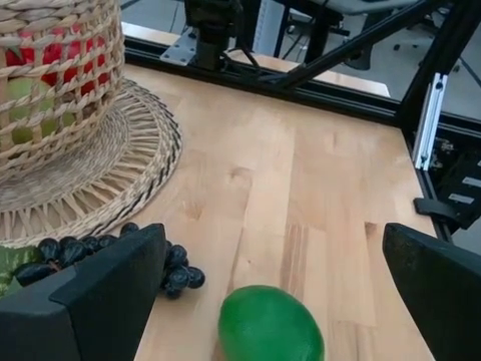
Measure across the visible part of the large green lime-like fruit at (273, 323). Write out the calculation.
Real size: about 6.9 cm
Endpoints: (218, 323), (315, 323)
Apparent size = 315 - 218 = 97 px
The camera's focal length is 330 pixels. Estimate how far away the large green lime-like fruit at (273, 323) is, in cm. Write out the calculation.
Distance from the camera = focal length * real size / apparent size = 330 * 6.9 / 97 = 23.5 cm
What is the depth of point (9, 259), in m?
0.232
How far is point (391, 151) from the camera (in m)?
0.504
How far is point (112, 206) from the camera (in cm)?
33.4
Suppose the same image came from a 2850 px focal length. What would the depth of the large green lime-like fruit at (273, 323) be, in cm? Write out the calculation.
Distance from the camera = focal length * real size / apparent size = 2850 * 6.9 / 97 = 202.7 cm
